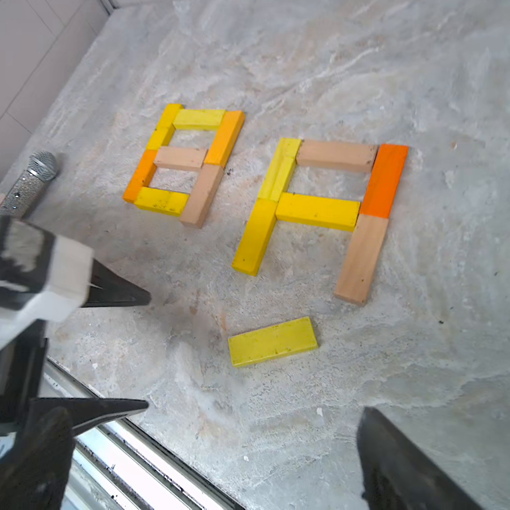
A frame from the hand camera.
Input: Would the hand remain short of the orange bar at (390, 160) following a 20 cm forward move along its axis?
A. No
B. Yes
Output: B
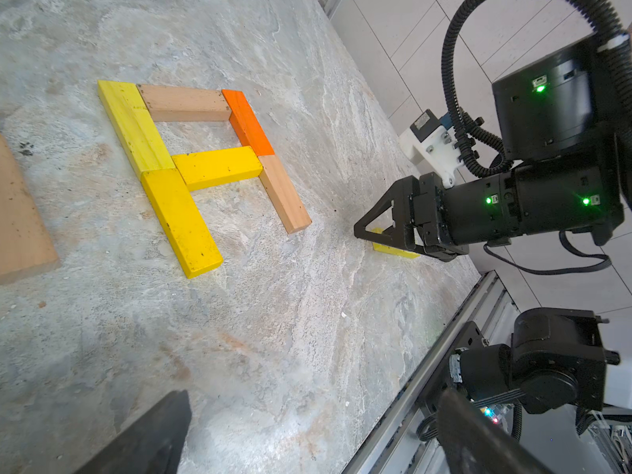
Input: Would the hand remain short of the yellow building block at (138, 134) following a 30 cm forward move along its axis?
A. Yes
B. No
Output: B
